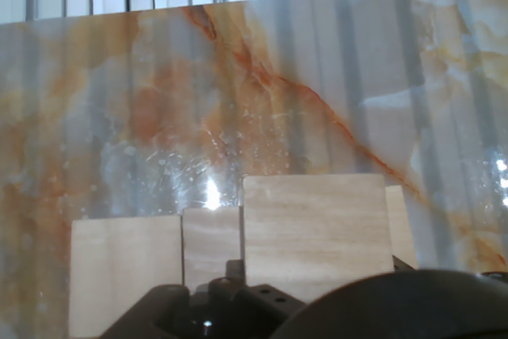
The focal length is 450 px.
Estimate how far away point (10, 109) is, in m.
0.31
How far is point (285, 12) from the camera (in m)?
0.34
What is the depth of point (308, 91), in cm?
32.2
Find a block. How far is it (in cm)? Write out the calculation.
Location: (126, 260)
Opposite edges: (70, 279), (181, 274)
Size in pixels = sqrt((181 - 70)^2 + (279 - 274)^2) = 111 px
True size: about 5.8 cm
Depth = focal length * true size / size in pixels = 450 * 5.8 / 111 = 23.5 cm
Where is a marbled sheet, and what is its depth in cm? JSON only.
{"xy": [106, 115], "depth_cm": 31.4}
